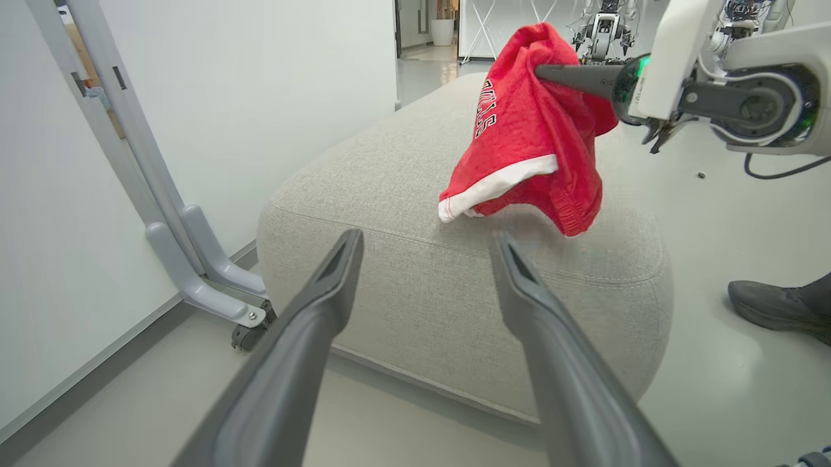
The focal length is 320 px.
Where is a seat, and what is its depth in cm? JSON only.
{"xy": [421, 292], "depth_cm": 37.9}
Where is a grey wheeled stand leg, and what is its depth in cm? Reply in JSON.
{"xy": [176, 261], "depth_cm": 64.4}
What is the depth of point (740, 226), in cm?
94.2
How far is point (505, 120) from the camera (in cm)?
28.8
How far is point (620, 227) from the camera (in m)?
0.36
